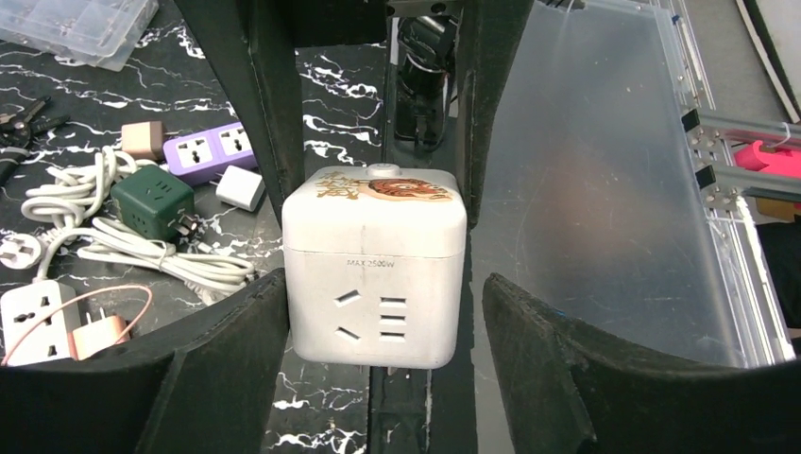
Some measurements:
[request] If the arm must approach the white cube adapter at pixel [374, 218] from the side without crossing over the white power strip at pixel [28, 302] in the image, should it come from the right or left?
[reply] right
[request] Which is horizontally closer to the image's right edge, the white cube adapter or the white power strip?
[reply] the white cube adapter
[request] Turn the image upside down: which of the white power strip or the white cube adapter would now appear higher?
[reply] the white power strip
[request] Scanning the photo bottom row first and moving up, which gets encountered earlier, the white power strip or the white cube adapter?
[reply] the white power strip
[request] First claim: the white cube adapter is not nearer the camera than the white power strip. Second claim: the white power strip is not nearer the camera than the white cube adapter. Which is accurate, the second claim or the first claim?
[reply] the second claim
